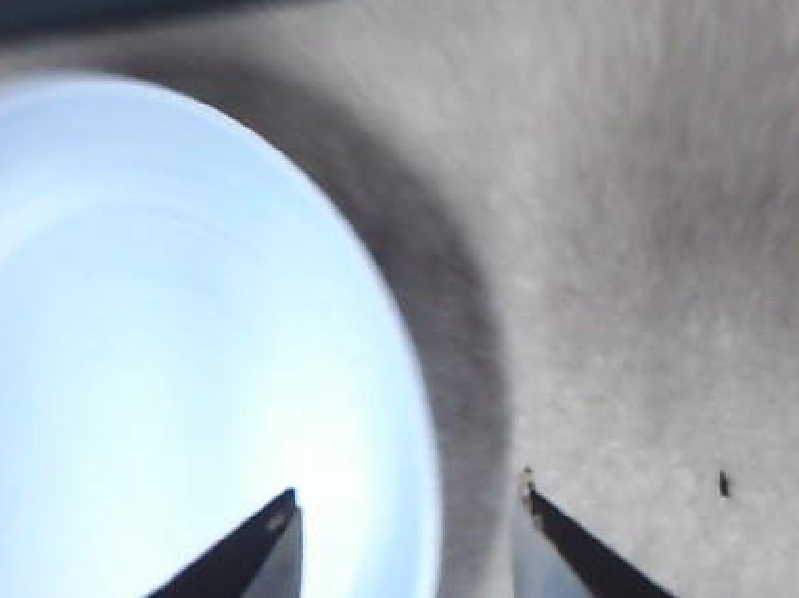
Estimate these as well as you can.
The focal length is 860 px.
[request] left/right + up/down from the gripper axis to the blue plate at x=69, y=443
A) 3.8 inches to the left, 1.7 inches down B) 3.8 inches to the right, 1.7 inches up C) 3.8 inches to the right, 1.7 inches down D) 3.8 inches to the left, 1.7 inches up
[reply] A) 3.8 inches to the left, 1.7 inches down
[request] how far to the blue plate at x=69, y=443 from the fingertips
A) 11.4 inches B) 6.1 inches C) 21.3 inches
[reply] B) 6.1 inches
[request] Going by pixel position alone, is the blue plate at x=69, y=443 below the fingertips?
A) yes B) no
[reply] B) no
